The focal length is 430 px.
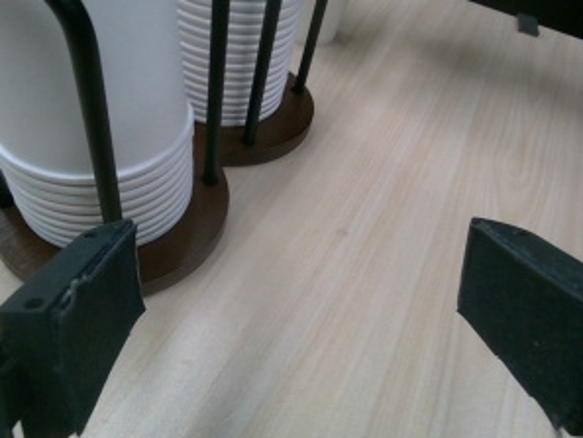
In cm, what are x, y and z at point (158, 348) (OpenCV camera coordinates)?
(-5.2, 5.0, 16.1)

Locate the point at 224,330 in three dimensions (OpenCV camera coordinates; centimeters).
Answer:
(-2.7, 4.6, 17.2)

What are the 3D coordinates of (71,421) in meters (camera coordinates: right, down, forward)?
(-0.035, 0.033, 0.066)

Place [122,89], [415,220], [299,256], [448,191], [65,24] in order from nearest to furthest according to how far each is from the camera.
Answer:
[65,24] < [122,89] < [299,256] < [415,220] < [448,191]

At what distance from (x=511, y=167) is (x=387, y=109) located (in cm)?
9.0

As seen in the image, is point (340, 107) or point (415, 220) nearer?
point (415, 220)

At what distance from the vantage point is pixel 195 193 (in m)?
0.202

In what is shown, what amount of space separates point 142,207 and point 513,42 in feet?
1.359

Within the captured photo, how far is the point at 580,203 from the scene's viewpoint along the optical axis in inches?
10.99

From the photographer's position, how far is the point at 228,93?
0.721 feet

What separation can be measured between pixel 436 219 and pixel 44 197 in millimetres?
195

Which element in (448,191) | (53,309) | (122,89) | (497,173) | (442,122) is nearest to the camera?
(53,309)

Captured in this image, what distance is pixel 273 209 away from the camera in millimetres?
221

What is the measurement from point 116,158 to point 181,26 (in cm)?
9.2

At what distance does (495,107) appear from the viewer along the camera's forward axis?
0.337 meters

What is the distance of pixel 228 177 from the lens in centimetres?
22.8

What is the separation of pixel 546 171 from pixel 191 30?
9.63 inches

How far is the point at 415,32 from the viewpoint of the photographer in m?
0.399

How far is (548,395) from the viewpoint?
2.90 inches

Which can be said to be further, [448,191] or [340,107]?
[340,107]

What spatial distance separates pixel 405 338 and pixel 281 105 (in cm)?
15.3

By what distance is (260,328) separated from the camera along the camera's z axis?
0.176m

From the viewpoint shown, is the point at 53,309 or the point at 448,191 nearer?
the point at 53,309
